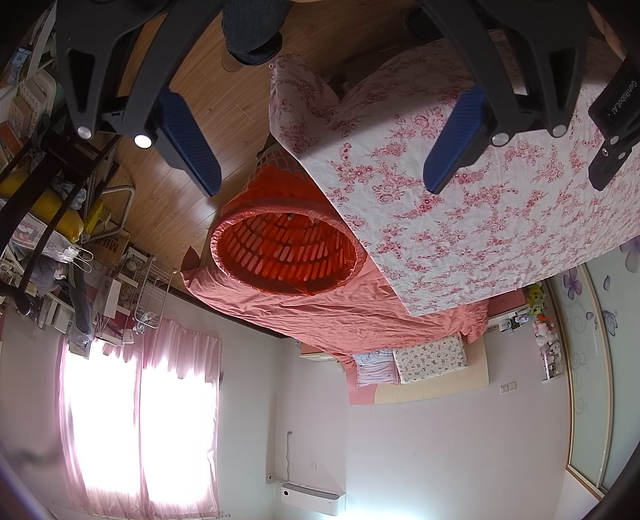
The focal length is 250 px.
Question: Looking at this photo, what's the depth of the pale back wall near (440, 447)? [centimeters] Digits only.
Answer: 168

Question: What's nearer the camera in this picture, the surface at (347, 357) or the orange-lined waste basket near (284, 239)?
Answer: orange-lined waste basket near (284, 239)

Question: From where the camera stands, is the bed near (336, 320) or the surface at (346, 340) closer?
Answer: bed near (336, 320)

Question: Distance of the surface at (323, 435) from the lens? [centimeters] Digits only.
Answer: 241

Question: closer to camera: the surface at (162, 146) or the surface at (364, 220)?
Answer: surface at (162, 146)

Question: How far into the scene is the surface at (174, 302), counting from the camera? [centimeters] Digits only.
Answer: 226

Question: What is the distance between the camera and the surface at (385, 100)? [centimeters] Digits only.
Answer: 22

